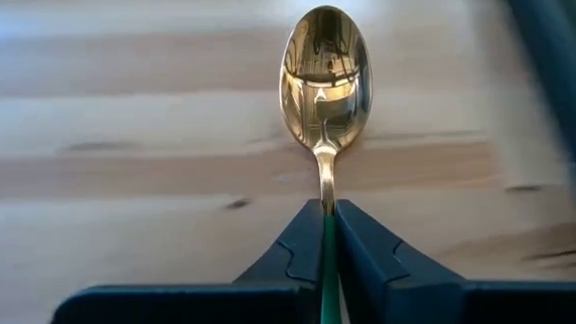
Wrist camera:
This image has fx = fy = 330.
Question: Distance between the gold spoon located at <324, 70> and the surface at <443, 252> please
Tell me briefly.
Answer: Just about 7.5 centimetres.

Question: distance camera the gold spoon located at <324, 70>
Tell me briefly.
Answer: It's 11.6 centimetres away.

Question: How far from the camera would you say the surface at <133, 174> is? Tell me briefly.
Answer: Looks like 12.5 centimetres.

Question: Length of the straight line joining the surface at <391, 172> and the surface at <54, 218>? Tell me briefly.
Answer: approx 12.3 centimetres

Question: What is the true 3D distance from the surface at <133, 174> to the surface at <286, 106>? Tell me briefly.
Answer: I'd say 6.3 centimetres.

